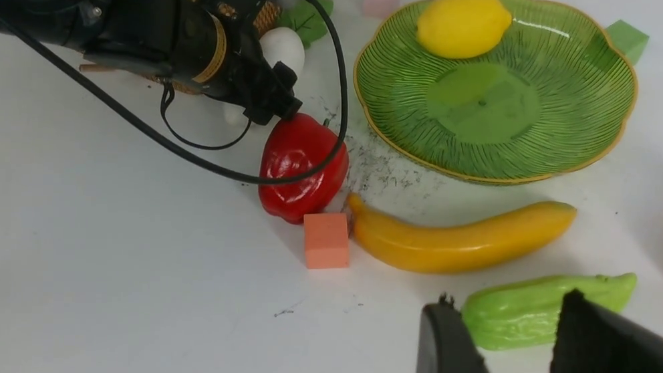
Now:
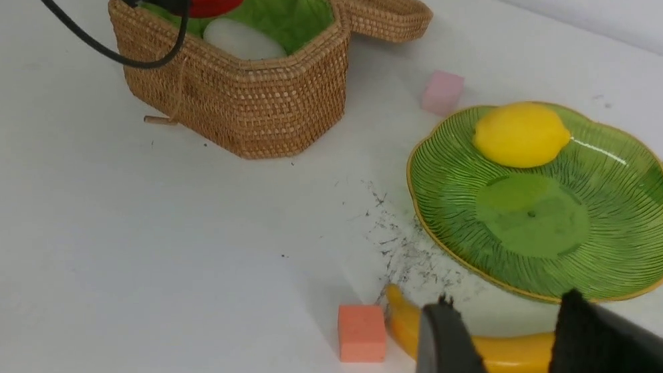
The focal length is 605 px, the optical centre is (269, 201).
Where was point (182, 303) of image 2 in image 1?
[149, 245]
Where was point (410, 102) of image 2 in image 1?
[351, 10]
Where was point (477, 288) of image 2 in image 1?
[436, 183]
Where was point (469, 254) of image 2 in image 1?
[424, 152]
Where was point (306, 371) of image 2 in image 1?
[279, 290]
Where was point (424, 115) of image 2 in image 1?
[366, 21]
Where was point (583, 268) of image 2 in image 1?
[537, 147]
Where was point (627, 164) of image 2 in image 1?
[570, 36]
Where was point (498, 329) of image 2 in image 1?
[460, 219]
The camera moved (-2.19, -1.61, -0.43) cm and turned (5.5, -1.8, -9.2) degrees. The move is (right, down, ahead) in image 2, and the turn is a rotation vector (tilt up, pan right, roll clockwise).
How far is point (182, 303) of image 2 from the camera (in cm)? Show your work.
Same point in image 1: (149, 245)
Lens distortion: small
Without the rotation = (149, 245) rotated by (-5.5, 1.8, 9.2) degrees = (157, 285)
Disparity in x = 157 - 182 = -25 px
Pixels from centre = 157 - 269 = -112 px
Depth = (focal length * move right - pixels from centre * move ahead) / disparity = (605 * (-2.19) - (-112) * (-0.43)) / (-25) = (-1324.95 - 48.16) / (-25) = -1373.11 / (-25) = 54.9 cm
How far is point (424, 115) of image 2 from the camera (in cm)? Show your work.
Same point in image 1: (366, 21)
Lens distortion: small
Without the rotation = (366, 21) rotated by (-5.5, 1.8, 9.2) degrees = (406, 100)
Disparity in x = 406 - 424 = -18 px
Pixels from centre = 406 - 269 = 137 px
Depth = (focal length * move right - pixels from centre * move ahead) / disparity = (605 * (-2.19) - 137 * (-0.43)) / (-18) = (-1324.95 - (-58.91)) / (-18) = -1266.04 / (-18) = 70.3 cm
